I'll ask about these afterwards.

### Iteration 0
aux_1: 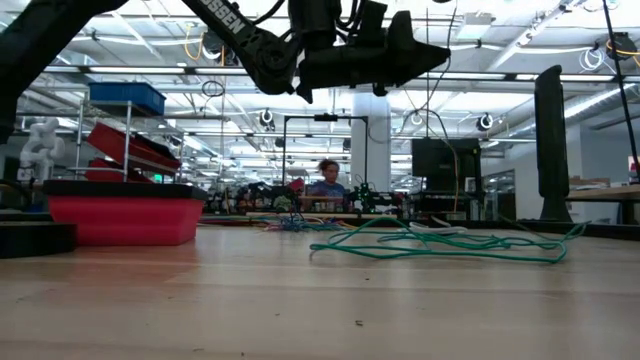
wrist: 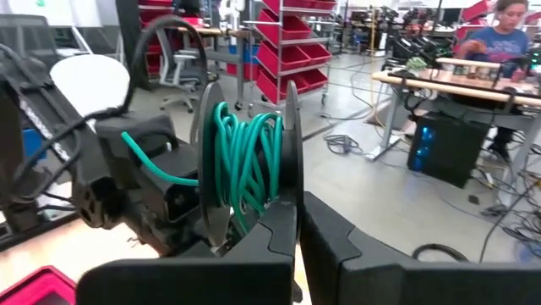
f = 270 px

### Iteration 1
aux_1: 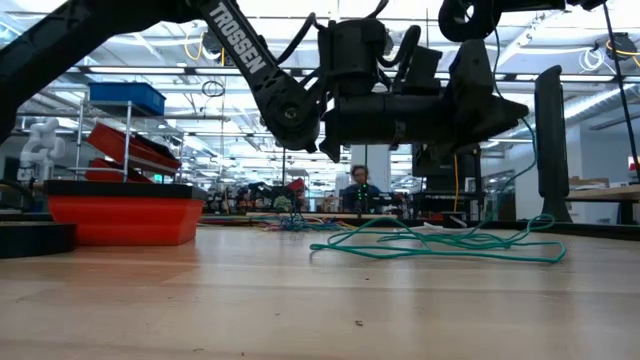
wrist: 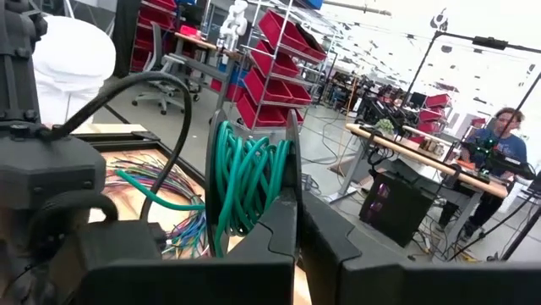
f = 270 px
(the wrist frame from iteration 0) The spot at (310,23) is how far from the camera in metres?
3.46 metres
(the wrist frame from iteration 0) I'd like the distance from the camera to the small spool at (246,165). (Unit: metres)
0.12 metres
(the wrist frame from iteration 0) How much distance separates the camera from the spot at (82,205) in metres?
0.28 metres
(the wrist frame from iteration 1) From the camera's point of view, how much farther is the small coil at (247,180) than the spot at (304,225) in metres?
0.02 metres
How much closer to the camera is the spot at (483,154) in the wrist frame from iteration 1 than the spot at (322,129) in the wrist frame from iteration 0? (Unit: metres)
1.00 metres
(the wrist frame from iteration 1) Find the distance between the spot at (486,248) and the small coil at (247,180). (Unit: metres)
3.39 metres
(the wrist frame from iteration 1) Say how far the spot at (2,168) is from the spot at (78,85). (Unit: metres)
1.87 metres
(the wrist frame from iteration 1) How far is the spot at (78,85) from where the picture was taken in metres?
1.66 metres
